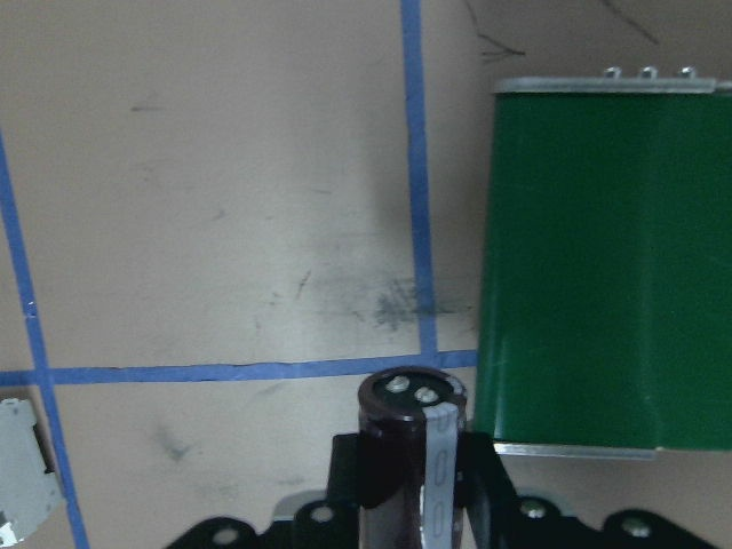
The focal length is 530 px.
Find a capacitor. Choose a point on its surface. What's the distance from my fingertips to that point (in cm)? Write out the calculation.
Where the fingertips would meet: pixel (410, 466), depth ≈ 16.0 cm
Capacitor: pixel (413, 405), depth ≈ 14.0 cm
Forward = object depth − fingertip depth = 14.0 − 16.0 = -2.0 cm
Right of the fingertips ≈ -0.1 cm
Down from the fingertips ≈ -2.4 cm
Distance = √(forward² + right² + down²) = √((-2.0)² + (-0.1)² + (-2.4)²) = 3.1 cm
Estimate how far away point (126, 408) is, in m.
0.333
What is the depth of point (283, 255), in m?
0.303
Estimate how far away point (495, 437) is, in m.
0.238
